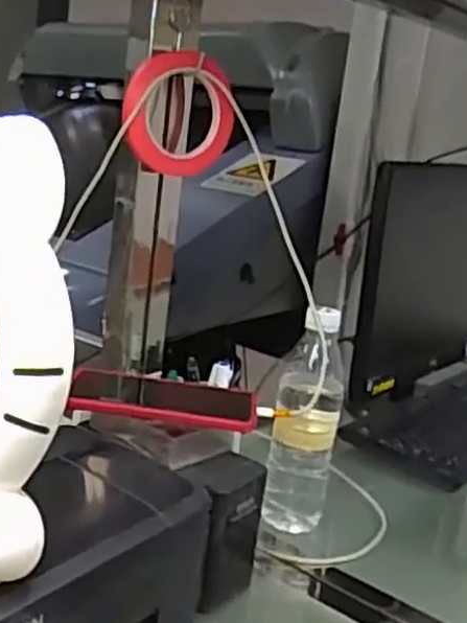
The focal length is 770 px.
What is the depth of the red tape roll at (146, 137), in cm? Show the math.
Endpoints: (181, 49), (181, 177)
True span ≈ 12.3 cm
Apparent span = 177 − 49 = 128 px
Distance from the camera = focal length × true span ÷ apparent span = 770 × 12.3 ÷ 128 = 74.0 cm
